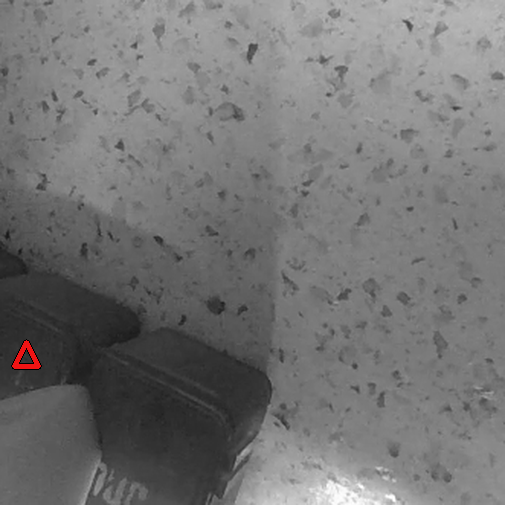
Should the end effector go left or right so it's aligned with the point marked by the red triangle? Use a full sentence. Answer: Relative to the end effector, the point marked by the red triangle falls on the left.
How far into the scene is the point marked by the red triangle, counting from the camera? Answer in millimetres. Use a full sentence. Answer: Along the camera's viewing axis, the point marked by the red triangle is 101 millimetres out.
